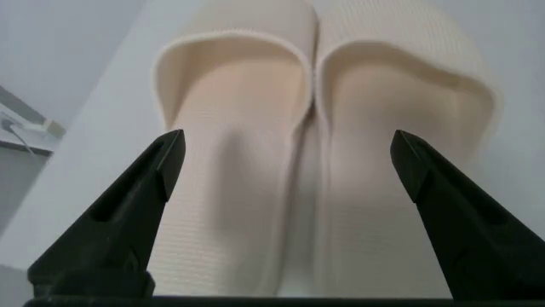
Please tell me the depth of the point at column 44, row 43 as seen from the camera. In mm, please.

Approximately 514mm.

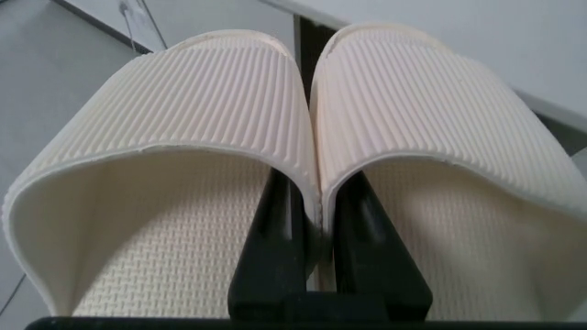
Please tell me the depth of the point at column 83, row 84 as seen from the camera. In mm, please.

Approximately 1483mm.

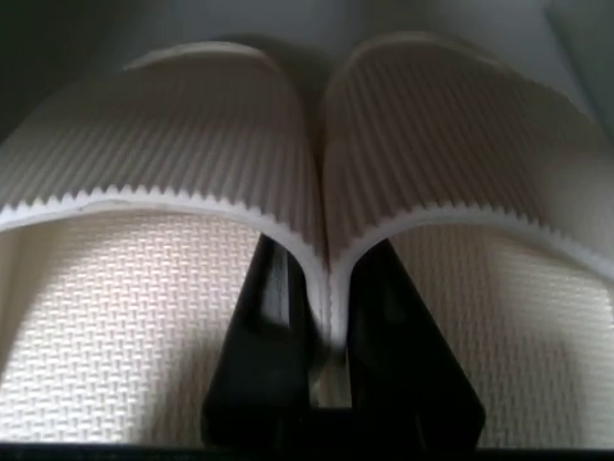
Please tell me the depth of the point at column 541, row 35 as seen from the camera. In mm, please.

Approximately 238mm.

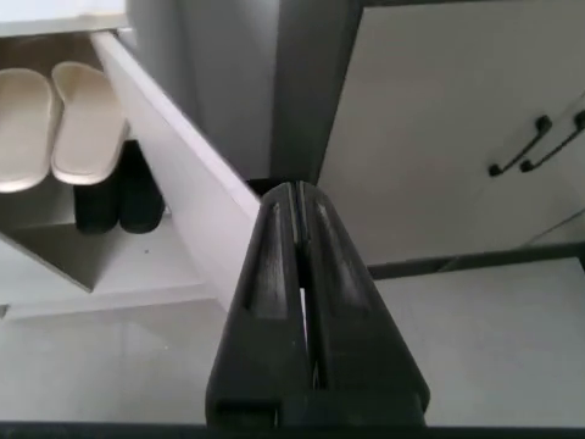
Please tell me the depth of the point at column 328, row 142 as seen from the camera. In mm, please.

Approximately 464mm.

